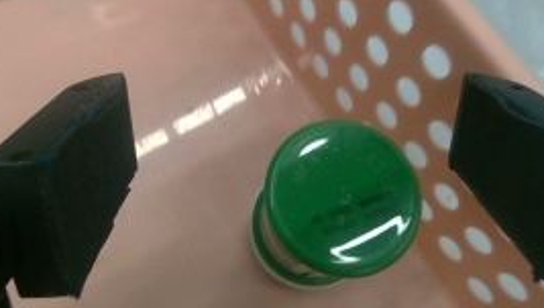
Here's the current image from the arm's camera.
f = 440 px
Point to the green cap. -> 339,196
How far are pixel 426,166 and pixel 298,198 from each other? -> 4.7 centimetres
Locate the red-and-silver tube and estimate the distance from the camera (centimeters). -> I can't find the red-and-silver tube in this picture.
